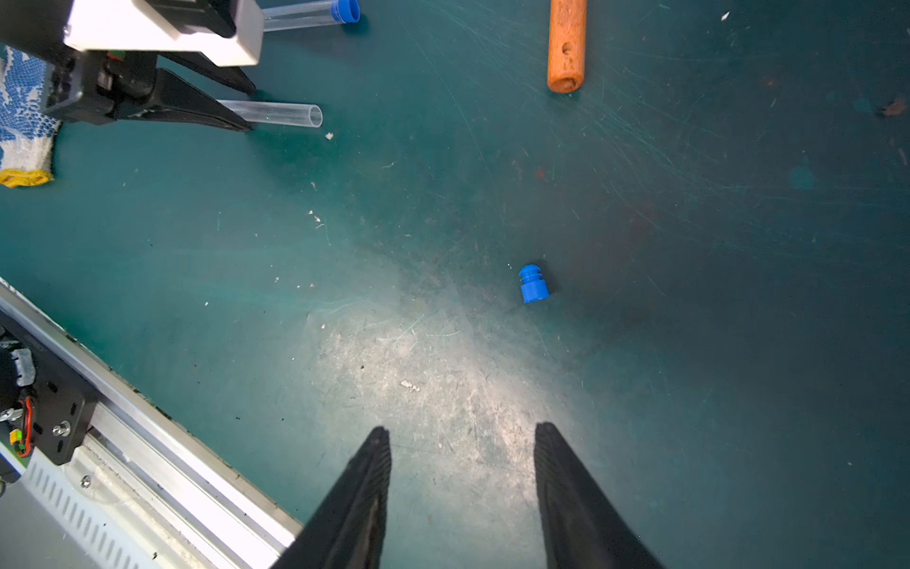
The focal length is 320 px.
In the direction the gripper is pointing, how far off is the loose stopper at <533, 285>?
Approximately 10.6 cm.
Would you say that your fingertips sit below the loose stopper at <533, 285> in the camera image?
Yes.
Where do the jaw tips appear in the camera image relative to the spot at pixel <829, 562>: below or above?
Above.
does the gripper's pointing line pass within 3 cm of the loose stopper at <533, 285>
no
